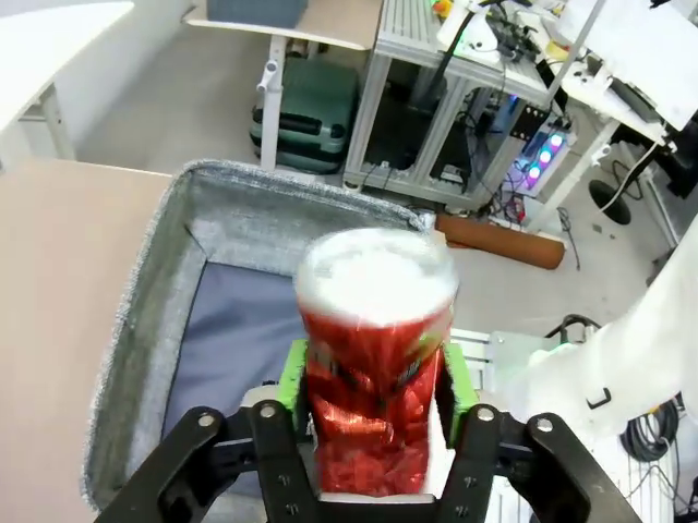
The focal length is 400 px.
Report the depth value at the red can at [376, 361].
0.1 m
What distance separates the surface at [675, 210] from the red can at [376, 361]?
3.1 m
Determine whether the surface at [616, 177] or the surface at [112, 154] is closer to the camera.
The surface at [112, 154]
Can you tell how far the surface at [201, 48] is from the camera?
2.0 m
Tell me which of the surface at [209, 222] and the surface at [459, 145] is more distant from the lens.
The surface at [459, 145]
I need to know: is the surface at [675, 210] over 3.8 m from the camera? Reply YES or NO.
NO
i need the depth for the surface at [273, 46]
1.1 m
